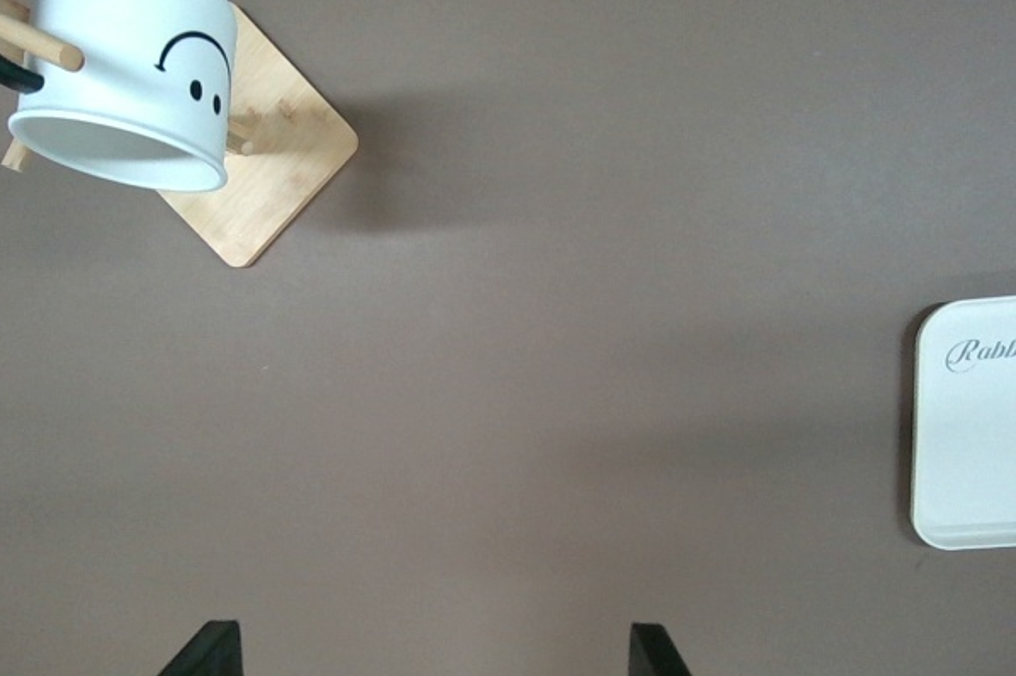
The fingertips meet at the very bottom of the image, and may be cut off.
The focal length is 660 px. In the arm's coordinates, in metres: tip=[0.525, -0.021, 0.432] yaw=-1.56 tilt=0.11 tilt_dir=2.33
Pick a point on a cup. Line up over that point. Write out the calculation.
Cup: at (138, 118)
Spot straight below the gripper: (504, 400)
Offset right in the picture ≈ -0.148 m
Offset up in the picture ≈ 0.173 m
Picture right, in the arm's axes = (cos(yaw), sin(yaw)) = (cos(-1.56), sin(-1.56)) = (0.011, -1.000)
Picture up, in the arm's axes = (-sin(yaw), cos(yaw)) = (1.000, 0.011)
Move = offset right × picture right + offset up × picture up = -0.148 × (0.011, -1.000) + 0.173 × (1.000, 0.011) = (0.171, 0.150) m
New position = tip + move = (0.525, -0.021) + (0.171, 0.150) = (0.696, 0.129) m
Length of the move = √(0.171² + 0.150²) = 0.227 m
Lined up before moving (within 0.02 m)? 0.227 ≥ 0.02, so no
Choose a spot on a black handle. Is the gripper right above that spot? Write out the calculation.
Black handle: at (9, 78)
Spot straight below the gripper: (504, 400)
Offset right in the picture ≈ -0.191 m
Offset up in the picture ≈ 0.184 m
Picture right, in the arm's axes = (cos(yaw), sin(yaw)) = (cos(-1.56), sin(-1.56)) = (0.011, -1.000)
Picture up, in the arm's axes = (-sin(yaw), cos(yaw)) = (1.000, 0.011)
Move = offset right × picture right + offset up × picture up = -0.191 × (0.011, -1.000) + 0.184 × (1.000, 0.011) = (0.182, 0.193) m
New position = tip + move = (0.525, -0.021) + (0.182, 0.193) = (0.707, 0.172) m
Length of the move = √(0.182² + 0.193²) = 0.265 m
Lined up (within 0.02 m)? 0.265 ≥ 0.02, so no
